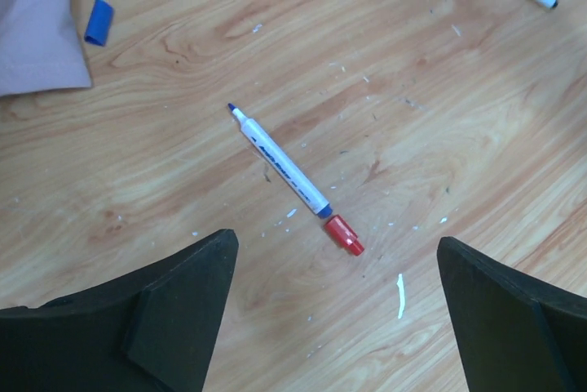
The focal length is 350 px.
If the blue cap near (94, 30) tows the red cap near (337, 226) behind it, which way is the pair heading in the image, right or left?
Left

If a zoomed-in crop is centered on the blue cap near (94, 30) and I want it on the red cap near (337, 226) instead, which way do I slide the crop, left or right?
Right

